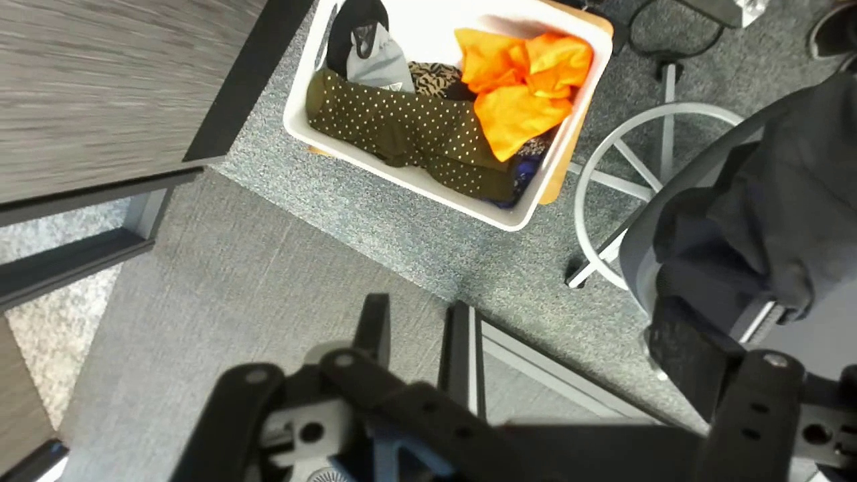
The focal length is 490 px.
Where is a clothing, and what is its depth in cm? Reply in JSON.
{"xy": [415, 129], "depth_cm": 78.9}
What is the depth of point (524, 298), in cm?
170.0
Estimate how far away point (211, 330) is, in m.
1.856
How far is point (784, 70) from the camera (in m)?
1.441
